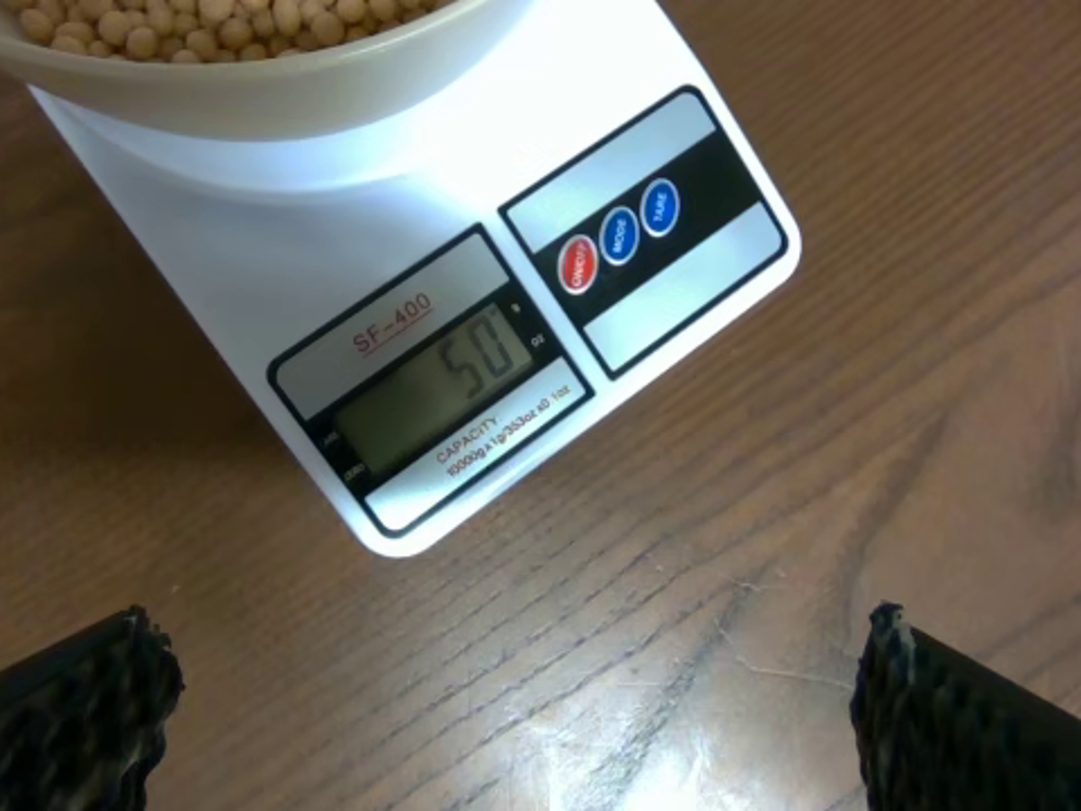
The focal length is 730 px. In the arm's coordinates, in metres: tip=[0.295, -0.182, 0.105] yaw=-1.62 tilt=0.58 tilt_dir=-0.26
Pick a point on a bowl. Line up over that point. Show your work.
Bowl: at (314, 93)
Spot straight below the gripper: (461, 571)
Gap right in the picture ≈ -0.030 m
Gap up in the picture ≈ 0.084 m
Picture right, in the arm's axes = (cos(yaw), sin(yaw)) = (cos(-1.62), sin(-1.62)) = (-0.049, -0.999)
Picture up, in the arm's axes = (-sin(yaw), cos(yaw)) = (0.999, -0.049)
Move = gap right * picture right + gap up * picture up = -0.030 * (-0.049, -0.999) + 0.084 * (0.999, -0.049) = (0.085, 0.026) m
Goal = tip + move = (0.295, -0.182) + (0.085, 0.026) = (0.380, -0.156) m
Distance to move = sqrt(0.085^2 + 0.026^2) = 0.089 m
Lined up to begin with (within 0.02 m)? 0.089 >= 0.02, so no
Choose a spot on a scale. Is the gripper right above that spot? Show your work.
Scale: at (449, 269)
Spot straight below the gripper: (461, 571)
Gap right in the picture ≈ -0.006 m
Gap up in the picture ≈ 0.081 m
Picture right, in the arm's axes = (cos(yaw), sin(yaw)) = (cos(-1.62), sin(-1.62)) = (-0.049, -0.999)
Picture up, in the arm's axes = (-sin(yaw), cos(yaw)) = (0.999, -0.049)
Move = gap right * picture right + gap up * picture up = -0.006 * (-0.049, -0.999) + 0.081 * (0.999, -0.049) = (0.081, 0.002) m
Goal = tip + move = (0.295, -0.182) + (0.081, 0.002) = (0.376, -0.180) m
Distance to move = sqrt(0.081^2 + 0.002^2) = 0.081 m
Lined up (within 0.02 m)? 0.081 >= 0.02, so no
